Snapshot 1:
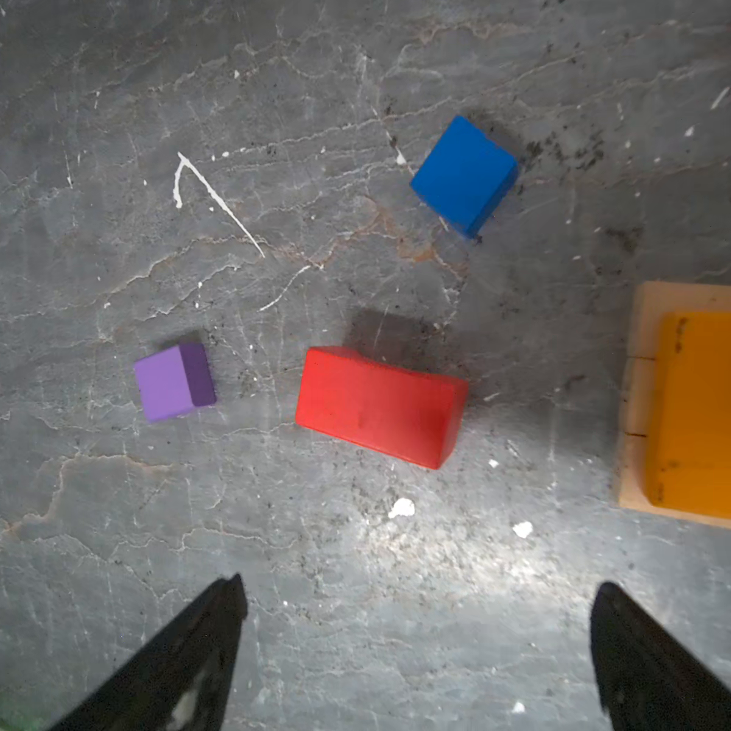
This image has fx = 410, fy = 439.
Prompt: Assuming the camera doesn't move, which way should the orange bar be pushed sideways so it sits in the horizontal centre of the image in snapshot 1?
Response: left

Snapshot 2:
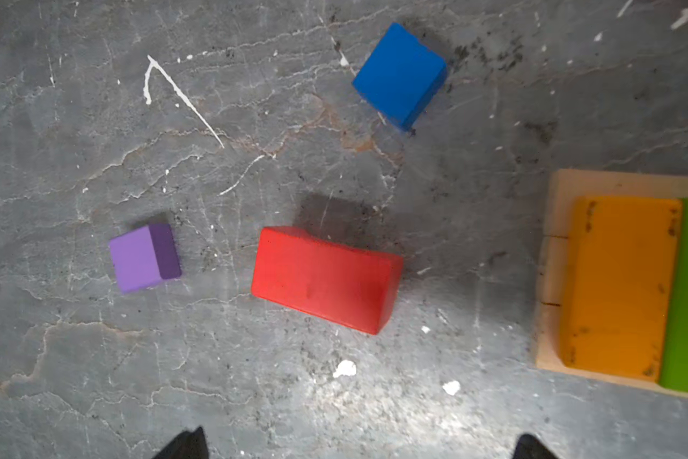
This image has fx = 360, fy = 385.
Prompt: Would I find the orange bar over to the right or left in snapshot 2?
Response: right

